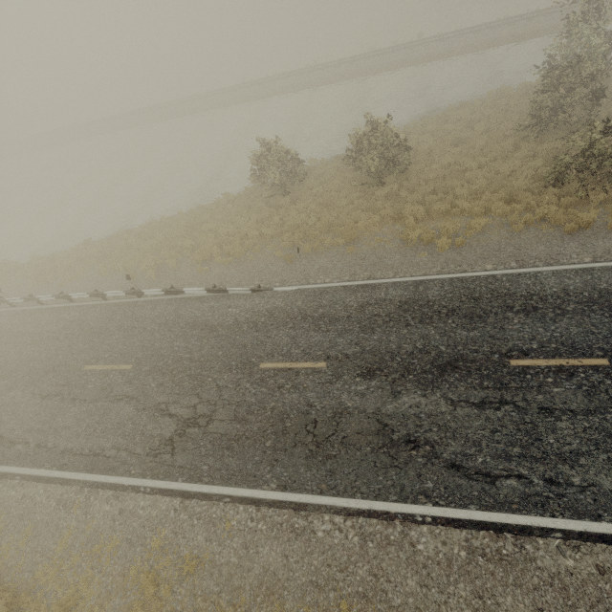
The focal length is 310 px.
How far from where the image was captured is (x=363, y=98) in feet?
86.6

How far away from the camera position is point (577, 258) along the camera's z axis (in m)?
10.5

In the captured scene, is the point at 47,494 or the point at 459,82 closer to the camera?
the point at 47,494

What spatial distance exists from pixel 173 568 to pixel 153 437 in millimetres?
3443

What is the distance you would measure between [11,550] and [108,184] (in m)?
27.9

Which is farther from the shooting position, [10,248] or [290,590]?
[10,248]

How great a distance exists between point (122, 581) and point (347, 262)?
11.9m

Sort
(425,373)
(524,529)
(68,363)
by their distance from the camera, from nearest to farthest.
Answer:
(524,529) → (425,373) → (68,363)

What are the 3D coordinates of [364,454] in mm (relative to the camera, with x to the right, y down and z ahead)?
(1506, 3808, 7836)

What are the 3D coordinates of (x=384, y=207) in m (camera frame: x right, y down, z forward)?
(3.88, -4.81, 15.03)

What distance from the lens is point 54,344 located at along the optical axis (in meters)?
13.4

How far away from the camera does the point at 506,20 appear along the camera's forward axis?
2830cm

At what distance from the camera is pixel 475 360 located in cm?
870

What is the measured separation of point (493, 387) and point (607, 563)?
366cm

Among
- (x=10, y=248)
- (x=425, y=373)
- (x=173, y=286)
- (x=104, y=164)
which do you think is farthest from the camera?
(x=104, y=164)

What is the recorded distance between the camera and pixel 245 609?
21.7 ft

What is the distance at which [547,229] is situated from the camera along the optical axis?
38.1 feet

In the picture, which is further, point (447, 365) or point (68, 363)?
point (68, 363)

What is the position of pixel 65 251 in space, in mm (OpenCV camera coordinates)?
(-14810, -3386, 18844)

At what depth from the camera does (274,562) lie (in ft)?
23.0
